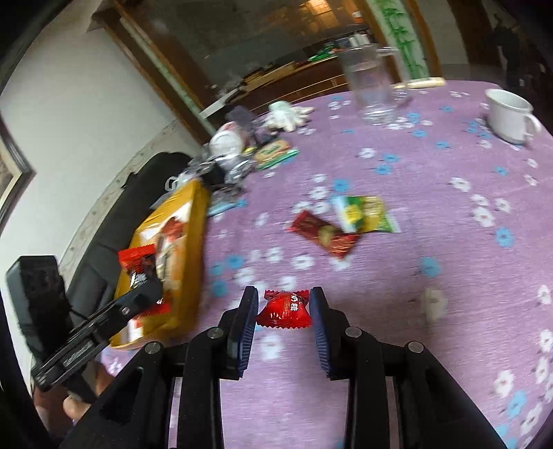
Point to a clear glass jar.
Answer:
(372, 86)

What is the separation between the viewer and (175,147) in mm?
1554

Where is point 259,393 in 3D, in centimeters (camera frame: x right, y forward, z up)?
(-2.0, 14.9, -13.7)

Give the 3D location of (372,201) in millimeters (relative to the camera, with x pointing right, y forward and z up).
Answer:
(84, 185, 34)

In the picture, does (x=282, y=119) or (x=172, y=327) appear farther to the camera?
(x=282, y=119)

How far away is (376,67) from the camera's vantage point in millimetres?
236

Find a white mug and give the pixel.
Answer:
(512, 116)

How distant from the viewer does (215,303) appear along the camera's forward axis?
0.785ft

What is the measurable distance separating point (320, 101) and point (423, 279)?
522 mm

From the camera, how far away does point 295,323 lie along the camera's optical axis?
0.11 metres

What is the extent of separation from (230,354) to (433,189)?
0.24 meters

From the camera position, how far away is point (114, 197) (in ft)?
3.74

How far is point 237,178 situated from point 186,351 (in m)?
0.37

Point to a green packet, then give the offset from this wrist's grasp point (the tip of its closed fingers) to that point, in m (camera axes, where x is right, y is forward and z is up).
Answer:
(366, 214), offset (0.077, 0.056, 0.058)

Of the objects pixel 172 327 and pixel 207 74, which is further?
pixel 207 74

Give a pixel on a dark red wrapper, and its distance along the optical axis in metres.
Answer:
(325, 233), 0.215 metres

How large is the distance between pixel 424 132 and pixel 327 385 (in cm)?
35.2

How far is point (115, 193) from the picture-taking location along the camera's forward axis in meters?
1.15

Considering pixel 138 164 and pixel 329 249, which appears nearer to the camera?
pixel 329 249

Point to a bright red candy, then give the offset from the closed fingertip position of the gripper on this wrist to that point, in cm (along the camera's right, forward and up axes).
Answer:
[285,309], offset (0.1, -1.1, -0.5)

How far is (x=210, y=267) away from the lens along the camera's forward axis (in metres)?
0.29

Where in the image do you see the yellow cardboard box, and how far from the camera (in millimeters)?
(194, 242), 302 millimeters

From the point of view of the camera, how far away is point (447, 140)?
21.3cm
